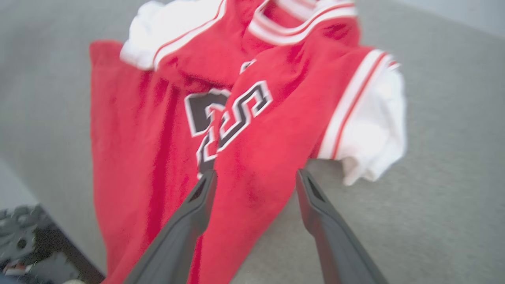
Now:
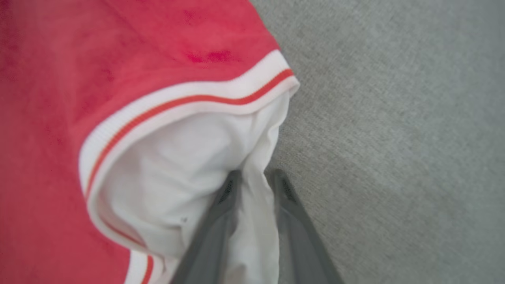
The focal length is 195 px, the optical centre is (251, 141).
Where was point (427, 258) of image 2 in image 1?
[446, 110]
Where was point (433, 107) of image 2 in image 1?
[417, 44]
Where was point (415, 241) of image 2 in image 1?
[433, 99]
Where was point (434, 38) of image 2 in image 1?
[407, 20]
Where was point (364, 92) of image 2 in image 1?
[377, 39]
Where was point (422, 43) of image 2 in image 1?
[401, 22]
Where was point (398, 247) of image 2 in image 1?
[422, 101]
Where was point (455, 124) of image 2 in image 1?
[434, 51]
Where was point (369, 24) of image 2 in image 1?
[371, 17]
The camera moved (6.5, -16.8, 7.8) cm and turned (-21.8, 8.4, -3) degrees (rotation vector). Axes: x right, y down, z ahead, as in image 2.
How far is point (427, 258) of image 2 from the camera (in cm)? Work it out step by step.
Match in image 1: (446, 110)
Lens distortion: too large to triangulate
Depth ≈ 11.4 cm
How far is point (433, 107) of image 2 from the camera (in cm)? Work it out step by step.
Match in image 1: (417, 44)
Lens distortion: too large to triangulate
Depth ≈ 11.7 cm
